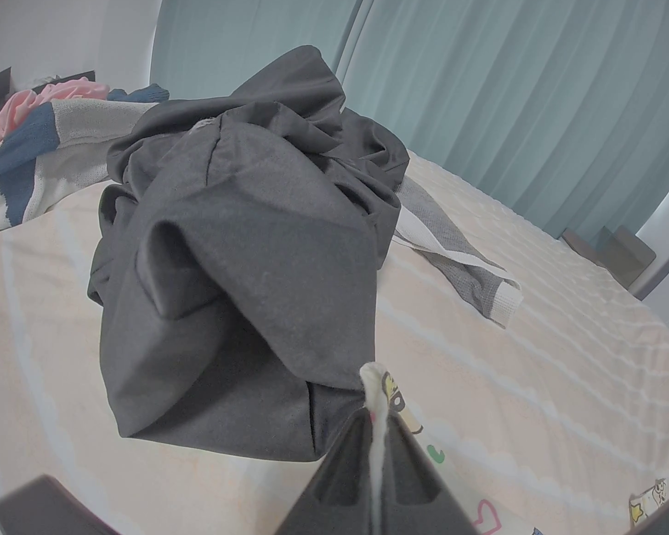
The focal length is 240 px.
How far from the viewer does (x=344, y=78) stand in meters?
0.969

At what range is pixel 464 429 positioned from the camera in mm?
129

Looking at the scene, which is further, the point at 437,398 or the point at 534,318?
the point at 534,318

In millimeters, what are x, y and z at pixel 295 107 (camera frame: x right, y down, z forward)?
(-38, -140, 191)

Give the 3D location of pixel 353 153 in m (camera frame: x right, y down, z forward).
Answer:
(0.021, -0.148, 0.294)

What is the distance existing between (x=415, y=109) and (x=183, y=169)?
1.156 metres

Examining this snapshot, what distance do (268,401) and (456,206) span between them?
551 mm

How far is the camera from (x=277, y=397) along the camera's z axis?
0.294ft

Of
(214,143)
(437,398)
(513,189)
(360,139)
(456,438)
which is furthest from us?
(513,189)

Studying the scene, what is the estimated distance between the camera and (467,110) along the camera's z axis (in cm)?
83.9

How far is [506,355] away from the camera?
0.191m

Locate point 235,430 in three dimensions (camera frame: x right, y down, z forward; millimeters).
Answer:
(-42, 63, 80)

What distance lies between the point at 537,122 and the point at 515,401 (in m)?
1.190

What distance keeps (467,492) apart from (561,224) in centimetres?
142.7

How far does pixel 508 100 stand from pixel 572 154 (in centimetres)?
39.5

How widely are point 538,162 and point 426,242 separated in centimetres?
106.3

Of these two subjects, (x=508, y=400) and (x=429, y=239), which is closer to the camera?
(x=508, y=400)

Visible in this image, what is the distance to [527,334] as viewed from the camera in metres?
0.224

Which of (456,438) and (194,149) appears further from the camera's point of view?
(456,438)

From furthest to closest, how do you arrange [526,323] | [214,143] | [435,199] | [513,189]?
[513,189], [435,199], [526,323], [214,143]

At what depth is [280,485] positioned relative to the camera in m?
0.092

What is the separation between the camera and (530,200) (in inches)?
35.79

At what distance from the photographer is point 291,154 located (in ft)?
0.317
